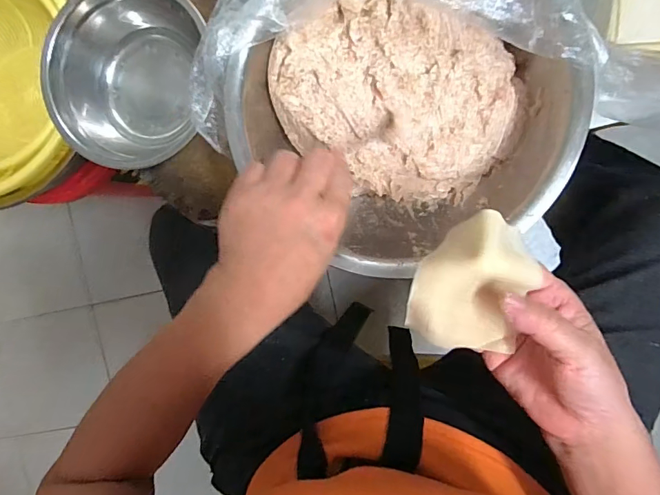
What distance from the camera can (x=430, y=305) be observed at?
0.28 meters

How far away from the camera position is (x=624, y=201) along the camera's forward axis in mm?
440

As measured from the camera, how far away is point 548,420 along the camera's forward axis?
0.28 meters

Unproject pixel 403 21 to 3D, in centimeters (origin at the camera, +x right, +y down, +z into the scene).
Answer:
(5.6, -17.4, 33.3)

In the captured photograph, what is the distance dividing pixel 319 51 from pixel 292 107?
1.93 inches

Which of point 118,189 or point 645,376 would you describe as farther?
point 118,189

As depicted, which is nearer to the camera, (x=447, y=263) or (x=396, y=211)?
(x=447, y=263)

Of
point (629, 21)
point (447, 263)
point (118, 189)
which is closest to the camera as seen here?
point (447, 263)

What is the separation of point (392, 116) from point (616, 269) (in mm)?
272

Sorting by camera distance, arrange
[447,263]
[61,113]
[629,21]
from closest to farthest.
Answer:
[447,263] < [629,21] < [61,113]

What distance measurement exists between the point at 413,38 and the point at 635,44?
0.565 ft

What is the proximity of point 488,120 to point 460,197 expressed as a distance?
0.07 metres

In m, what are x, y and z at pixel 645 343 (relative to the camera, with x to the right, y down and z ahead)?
(0.296, 0.090, 0.406)

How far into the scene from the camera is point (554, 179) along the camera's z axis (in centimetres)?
30.8

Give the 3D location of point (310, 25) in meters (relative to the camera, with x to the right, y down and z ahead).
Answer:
(-0.016, -0.175, 0.341)

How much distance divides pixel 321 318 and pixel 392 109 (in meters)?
0.26

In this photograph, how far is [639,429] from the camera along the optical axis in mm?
270

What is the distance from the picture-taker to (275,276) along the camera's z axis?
0.892 ft

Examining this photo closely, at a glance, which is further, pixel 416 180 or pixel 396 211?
pixel 396 211

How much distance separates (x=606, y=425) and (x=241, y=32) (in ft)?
1.20

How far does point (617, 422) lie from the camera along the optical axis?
0.860ft

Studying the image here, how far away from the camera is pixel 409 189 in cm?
36.7

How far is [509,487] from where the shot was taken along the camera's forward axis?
1.165ft
